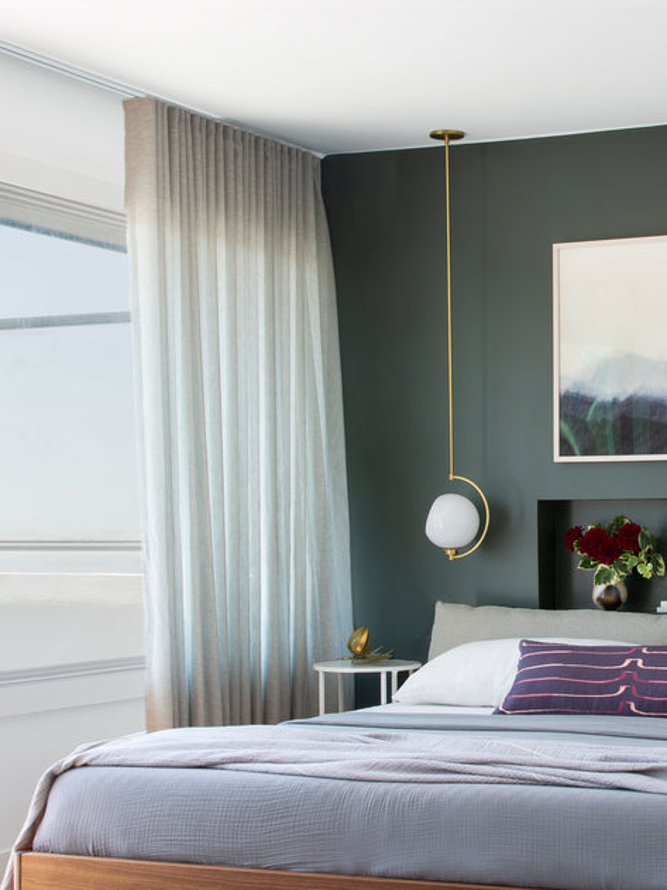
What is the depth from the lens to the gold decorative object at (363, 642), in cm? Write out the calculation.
Edge pixels: (348, 651), (393, 651)
Real size parallel to the image plane ≈ 16.4 cm
Size in pixels = 393 - 348 = 45 px
Focal length ≈ 1490 px
Depth = focal length · real size / size in pixels = 1490 · 16.4 / 45 = 543.0 cm
